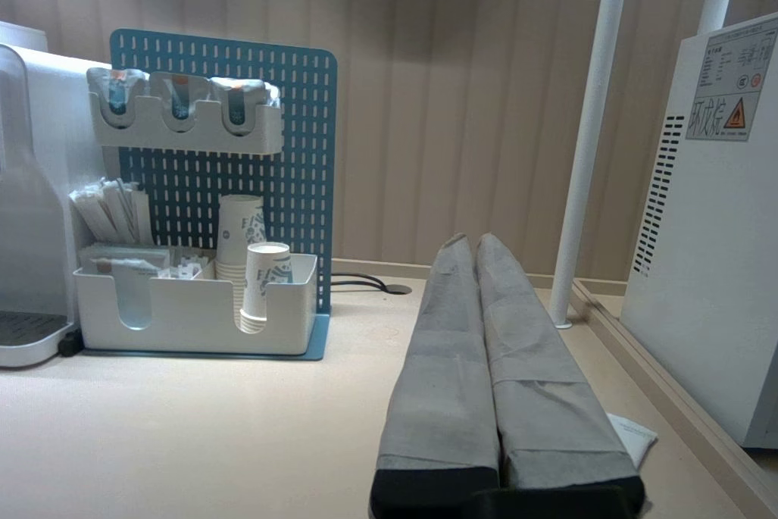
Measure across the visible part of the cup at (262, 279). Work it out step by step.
True span ≈ 5.6 cm
Endpoints: (245, 278), (291, 282)
Span in the image = √((291 − 245)² + (282 − 278)²) = 46 px
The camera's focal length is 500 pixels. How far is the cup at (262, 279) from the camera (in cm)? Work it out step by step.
Distance = focal length × true span ÷ span in the image = 500 × 5.6 ÷ 46 = 60.9 cm
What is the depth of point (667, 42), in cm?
91.4
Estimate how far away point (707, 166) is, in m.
0.61
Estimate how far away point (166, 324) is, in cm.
61.6
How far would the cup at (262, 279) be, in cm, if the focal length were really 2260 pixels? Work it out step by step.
Distance = focal length × true span ÷ span in the image = 2260 × 5.6 ÷ 46 = 275.1 cm
